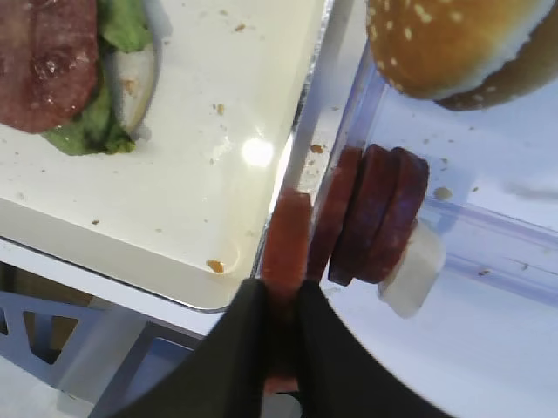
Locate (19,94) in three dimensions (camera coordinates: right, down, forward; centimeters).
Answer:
(-12.0, -4.7, 19.7)

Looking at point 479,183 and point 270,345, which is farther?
point 479,183

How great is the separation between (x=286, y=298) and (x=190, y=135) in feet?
0.46

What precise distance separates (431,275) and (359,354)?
100 millimetres

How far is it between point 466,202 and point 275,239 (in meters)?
0.13

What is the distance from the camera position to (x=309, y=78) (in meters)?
0.18

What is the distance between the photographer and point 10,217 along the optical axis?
25.6cm

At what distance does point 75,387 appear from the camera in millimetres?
495

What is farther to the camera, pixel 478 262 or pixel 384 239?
pixel 478 262

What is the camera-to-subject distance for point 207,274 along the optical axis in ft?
0.82

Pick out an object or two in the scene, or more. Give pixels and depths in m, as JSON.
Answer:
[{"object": "white stop block", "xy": [410, 269], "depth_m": 0.171}, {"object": "patties", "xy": [375, 217], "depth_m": 0.160}]

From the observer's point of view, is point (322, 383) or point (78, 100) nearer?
point (322, 383)

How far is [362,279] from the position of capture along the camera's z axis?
18.0cm

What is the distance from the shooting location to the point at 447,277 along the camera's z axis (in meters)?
0.23

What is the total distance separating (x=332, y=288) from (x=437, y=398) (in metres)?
0.09

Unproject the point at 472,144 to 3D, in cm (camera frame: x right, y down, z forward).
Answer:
(9.0, -2.4, 20.1)

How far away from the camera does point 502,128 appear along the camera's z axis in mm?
195

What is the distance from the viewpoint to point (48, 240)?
9.78 inches
